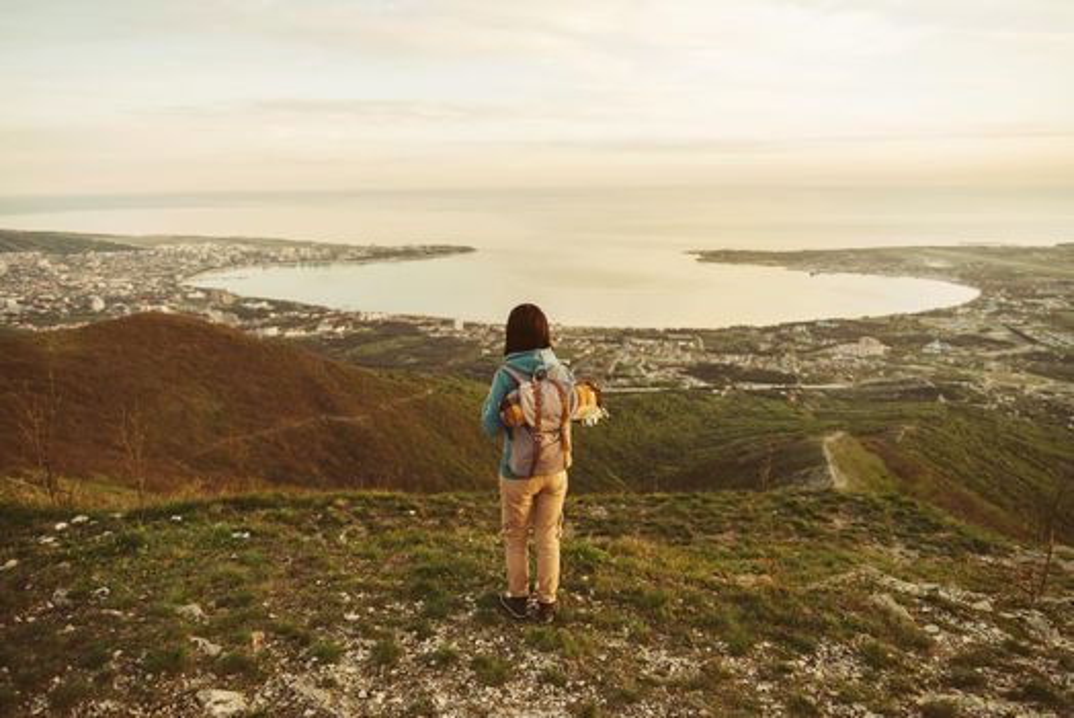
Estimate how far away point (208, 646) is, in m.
7.832
